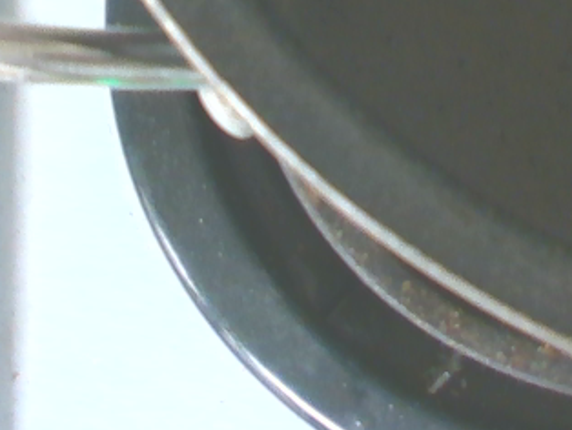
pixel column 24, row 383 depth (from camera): 21 centimeters
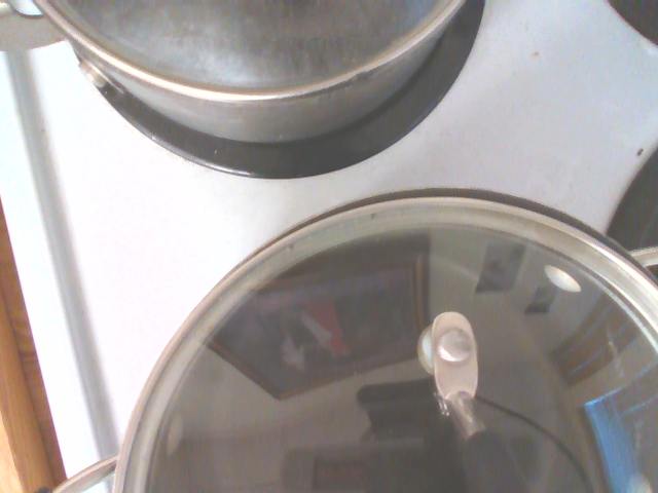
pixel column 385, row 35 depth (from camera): 18 centimeters
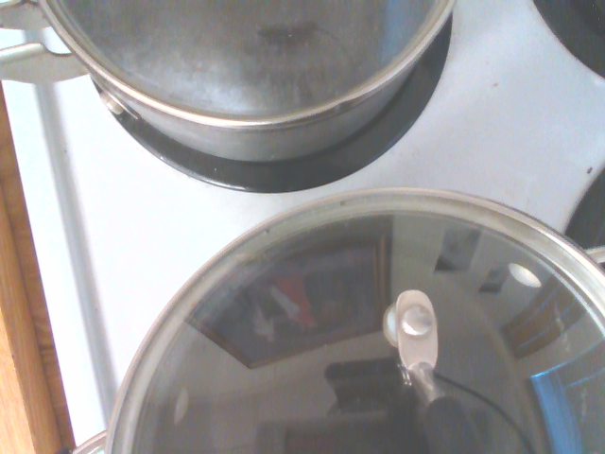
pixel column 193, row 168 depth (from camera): 28 centimeters
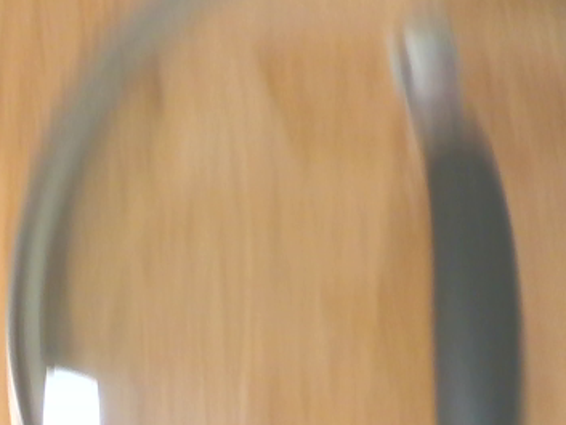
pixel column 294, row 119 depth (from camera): 22 centimeters
